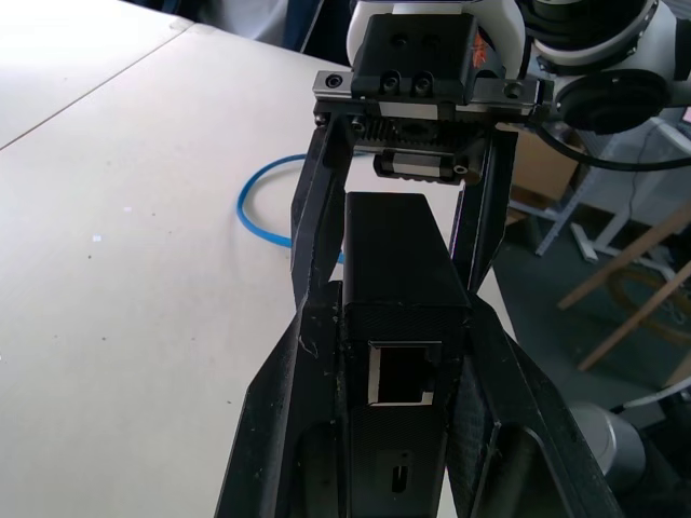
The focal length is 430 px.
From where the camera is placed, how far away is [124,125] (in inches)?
14.62

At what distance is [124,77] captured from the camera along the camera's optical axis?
1.448 ft

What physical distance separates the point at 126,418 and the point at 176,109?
1.054ft

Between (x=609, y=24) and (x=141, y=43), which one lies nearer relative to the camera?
(x=609, y=24)

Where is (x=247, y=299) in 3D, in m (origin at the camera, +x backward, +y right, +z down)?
(-0.265, -0.061, 0.024)

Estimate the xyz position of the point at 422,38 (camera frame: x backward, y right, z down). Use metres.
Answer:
(-0.120, 0.022, -0.064)

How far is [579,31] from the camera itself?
208 mm

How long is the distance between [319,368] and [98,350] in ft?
0.65

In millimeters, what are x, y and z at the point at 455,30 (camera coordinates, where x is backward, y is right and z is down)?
(-119, 31, -65)

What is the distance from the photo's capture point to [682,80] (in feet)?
0.75

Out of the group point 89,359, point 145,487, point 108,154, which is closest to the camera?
point 145,487

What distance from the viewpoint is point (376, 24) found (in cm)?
12.6

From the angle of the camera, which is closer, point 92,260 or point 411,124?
point 411,124

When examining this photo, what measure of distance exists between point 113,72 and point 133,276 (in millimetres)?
303

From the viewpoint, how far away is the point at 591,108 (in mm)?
246

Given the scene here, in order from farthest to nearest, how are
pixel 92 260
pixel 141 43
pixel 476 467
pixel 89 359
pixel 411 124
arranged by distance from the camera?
pixel 141 43 → pixel 92 260 → pixel 89 359 → pixel 411 124 → pixel 476 467

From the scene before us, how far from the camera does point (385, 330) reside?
0.07 metres

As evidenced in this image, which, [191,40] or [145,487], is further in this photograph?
[191,40]

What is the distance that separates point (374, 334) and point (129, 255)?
0.795 ft

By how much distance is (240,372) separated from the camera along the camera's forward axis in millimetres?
226

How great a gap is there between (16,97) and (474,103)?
409mm

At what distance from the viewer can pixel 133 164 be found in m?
0.33

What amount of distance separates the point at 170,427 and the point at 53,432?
0.05 metres
